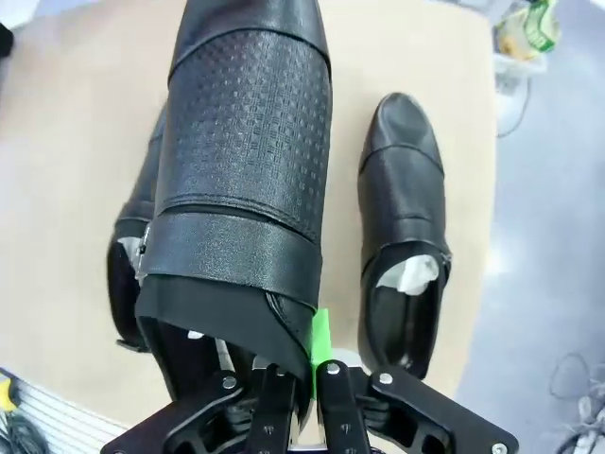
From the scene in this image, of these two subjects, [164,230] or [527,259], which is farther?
[527,259]

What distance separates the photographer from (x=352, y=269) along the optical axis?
349 millimetres

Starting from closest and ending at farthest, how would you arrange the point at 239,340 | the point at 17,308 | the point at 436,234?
the point at 239,340 → the point at 436,234 → the point at 17,308

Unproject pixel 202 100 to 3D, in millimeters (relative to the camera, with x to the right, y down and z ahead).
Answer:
(-34, -46, 108)

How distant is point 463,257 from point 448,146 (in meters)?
0.121

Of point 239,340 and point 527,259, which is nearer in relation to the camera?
point 239,340

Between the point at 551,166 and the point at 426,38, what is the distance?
126.6cm

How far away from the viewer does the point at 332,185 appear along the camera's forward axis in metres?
0.348

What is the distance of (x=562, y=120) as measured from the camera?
3.862 feet

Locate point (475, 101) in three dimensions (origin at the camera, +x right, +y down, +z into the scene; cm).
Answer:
(19.7, -15.2, 33.6)

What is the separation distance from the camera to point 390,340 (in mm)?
305

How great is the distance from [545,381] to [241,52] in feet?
5.784

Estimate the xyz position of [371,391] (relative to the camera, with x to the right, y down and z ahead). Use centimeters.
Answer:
(2.1, 4.8, 9.6)

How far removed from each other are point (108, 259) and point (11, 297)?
28.9cm

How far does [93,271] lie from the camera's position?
1.201ft

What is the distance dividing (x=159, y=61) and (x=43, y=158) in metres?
0.209

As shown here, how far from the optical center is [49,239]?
1.211ft

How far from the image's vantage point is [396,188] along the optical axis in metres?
0.287

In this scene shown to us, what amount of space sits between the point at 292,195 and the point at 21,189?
48.1 cm

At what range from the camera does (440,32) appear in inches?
13.23

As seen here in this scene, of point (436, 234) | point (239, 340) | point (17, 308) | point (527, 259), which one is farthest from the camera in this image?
point (527, 259)

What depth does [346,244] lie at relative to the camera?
34.8cm
